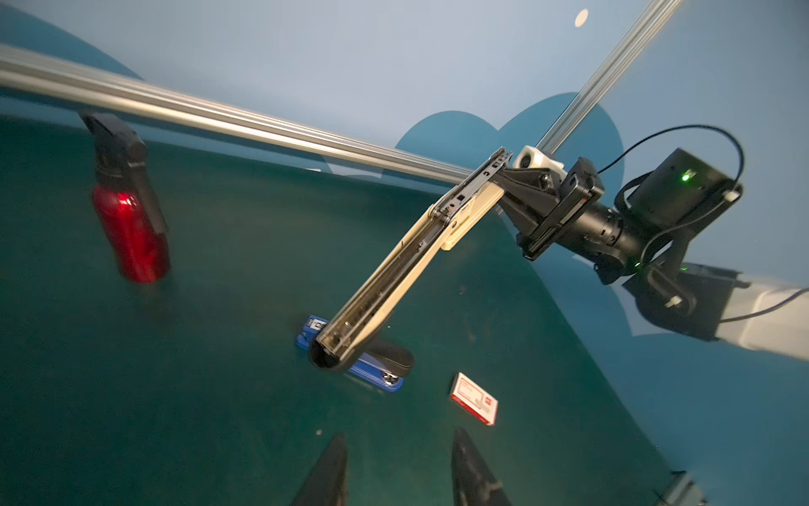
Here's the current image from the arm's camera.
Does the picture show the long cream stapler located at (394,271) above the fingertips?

Yes.

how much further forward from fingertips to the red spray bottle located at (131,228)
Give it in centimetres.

Roughly 19.9 cm ahead of the tips.

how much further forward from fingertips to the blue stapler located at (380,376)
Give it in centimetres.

Roughly 21.6 cm ahead of the tips.

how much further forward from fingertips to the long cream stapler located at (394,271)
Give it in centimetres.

Roughly 13.5 cm ahead of the tips.

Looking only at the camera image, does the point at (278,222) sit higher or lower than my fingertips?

The point at (278,222) is higher in the camera image.

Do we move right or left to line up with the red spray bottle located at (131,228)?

Left, that's it.

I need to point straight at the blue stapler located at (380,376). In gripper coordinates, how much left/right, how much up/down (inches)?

Move 0.8 in left and 7.2 in down.

